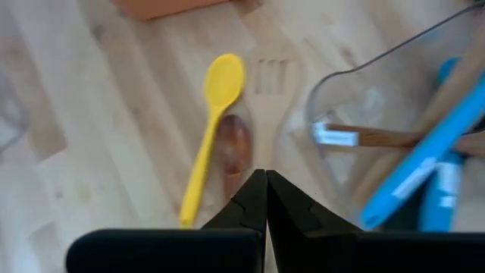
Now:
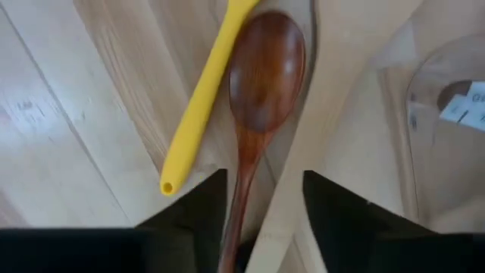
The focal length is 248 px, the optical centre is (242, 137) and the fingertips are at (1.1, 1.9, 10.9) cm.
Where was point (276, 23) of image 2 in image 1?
[230, 119]
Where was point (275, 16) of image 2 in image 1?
[229, 116]
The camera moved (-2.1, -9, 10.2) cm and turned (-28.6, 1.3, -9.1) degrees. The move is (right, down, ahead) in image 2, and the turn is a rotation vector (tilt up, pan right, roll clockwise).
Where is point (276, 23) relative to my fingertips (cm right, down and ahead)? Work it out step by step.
Same point in image 1: (230, 119)
Lens distortion: small
Corrected for the turn = (230, 119) rotated by (28.6, -1.3, 9.1) degrees = (236, -25)
Parallax in y = -25 − 23 = -48 px
Pixels from centre = -25 − 137 = -162 px
Depth = (focal length × move down − pixels from centre × move ahead) ÷ parallax = (248 × (-9) − (-162) × 10.2) ÷ (-48) = (-2232 − (-1652.4)) ÷ (-48) = -579.6 ÷ (-48) = 12.1 cm
Right of the camera = (x − centre x) × depth ÷ focal length = (276 − 242) × 12.1 ÷ 248 = 1.7 cm
Down from the camera = (y − centre y) × depth ÷ focal length = (23 − 137) × 12.1 ÷ 248 = -5.6 cm
From the fingertips = (right, down, depth) − fingertips = (1.7, -5.6, 12.1) − (1.1, 1.9, 10.9) = (0.6, -7.5, 1.2) cm
Between the fingers? no
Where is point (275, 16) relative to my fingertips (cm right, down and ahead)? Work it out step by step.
Same point in image 1: (229, 116)
Lens distortion: small
Corrected for the turn = (229, 116) rotated by (28.6, -1.3, 9.1) degrees = (236, -29)
Parallax in y = -29 − 16 = -45 px
Pixels from centre = -29 − 137 = -166 px
Depth = (focal length × move down − pixels from centre × move ahead) ÷ parallax = (248 × (-9) − (-166) × 10.2) ÷ (-45) = (-2232 − (-1693.2)) ÷ (-45) = -538.8 ÷ (-45) = 12.0 cm
Right of the camera = (x − centre x) × depth ÷ focal length = (275 − 242) × 12.0 ÷ 248 = 1.6 cm
Down from the camera = (y − centre y) × depth ÷ focal length = (16 − 137) × 12.0 ÷ 248 = -5.9 cm
From the fingertips = (right, down, depth) − fingertips = (1.6, -5.9, 12.0) − (1.1, 1.9, 10.9) = (0.5, -7.8, 1.1) cm
Between the fingers? no
